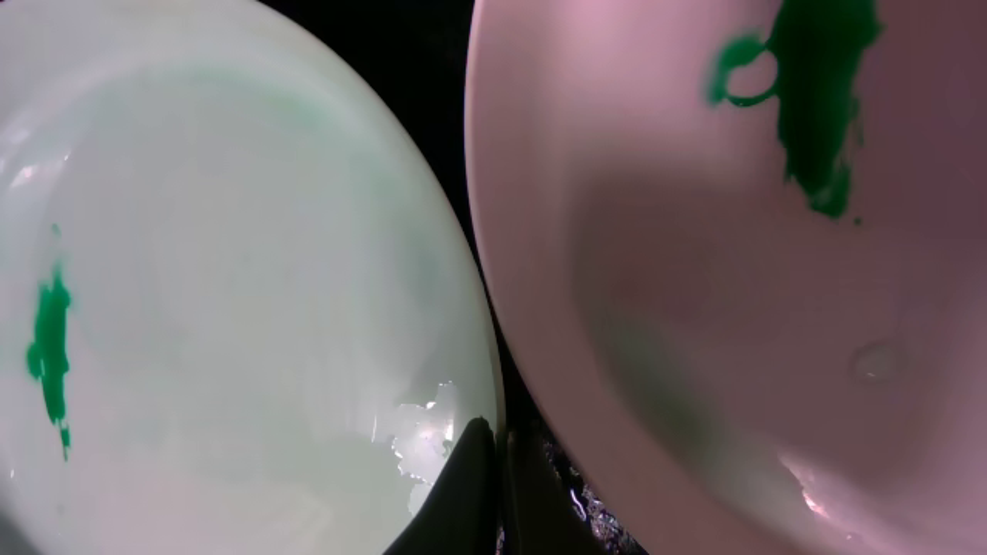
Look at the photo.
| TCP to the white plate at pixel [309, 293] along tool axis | 2.5 cm |
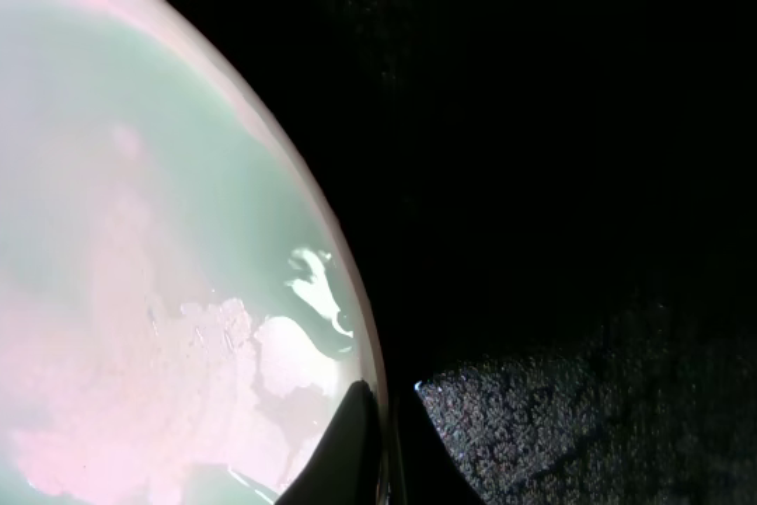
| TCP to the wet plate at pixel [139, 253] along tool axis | 2.5 cm |
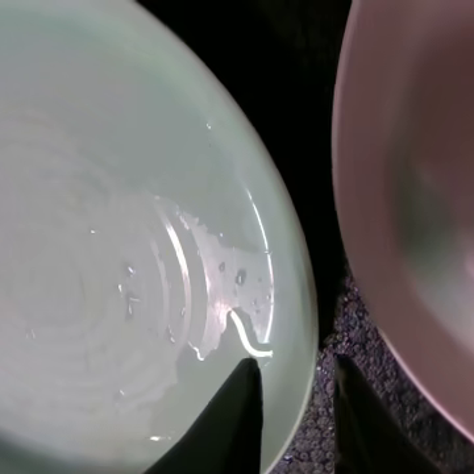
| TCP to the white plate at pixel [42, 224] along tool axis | 4.9 cm |
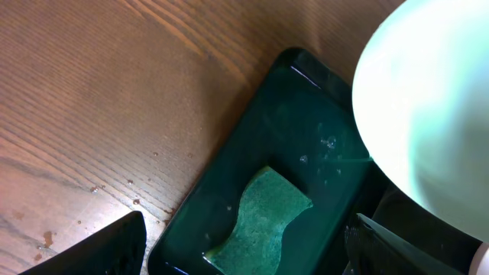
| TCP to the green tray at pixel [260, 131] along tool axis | 18.9 cm |
